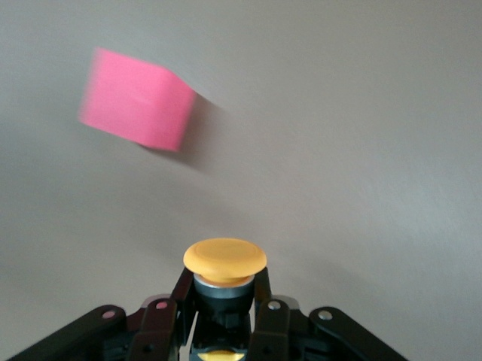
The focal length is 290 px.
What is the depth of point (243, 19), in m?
0.256
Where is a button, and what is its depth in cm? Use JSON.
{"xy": [224, 260], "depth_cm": 12.9}
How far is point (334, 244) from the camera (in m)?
0.256
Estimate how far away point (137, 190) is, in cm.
28.3
